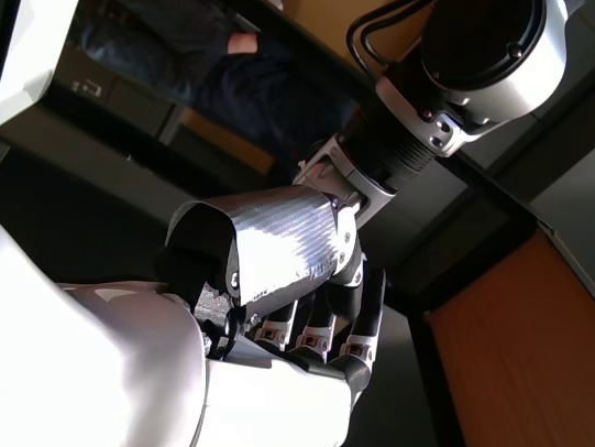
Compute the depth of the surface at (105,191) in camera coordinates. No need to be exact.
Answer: 205 centimetres.
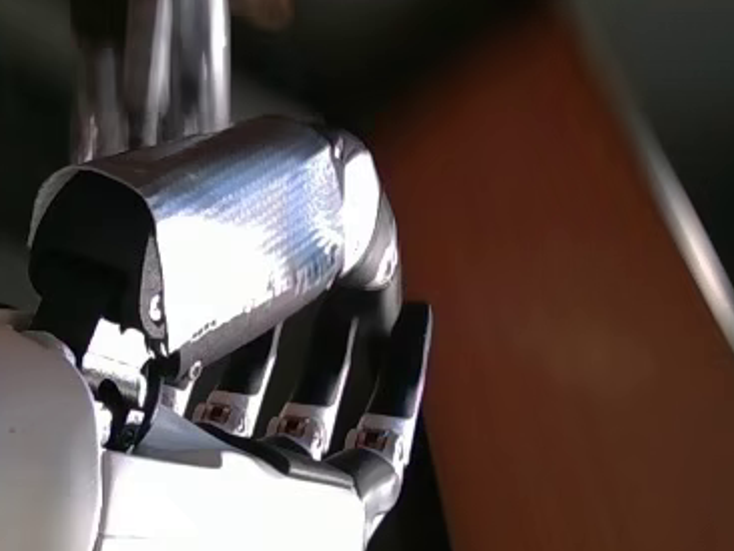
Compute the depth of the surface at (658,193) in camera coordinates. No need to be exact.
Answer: 61 centimetres.
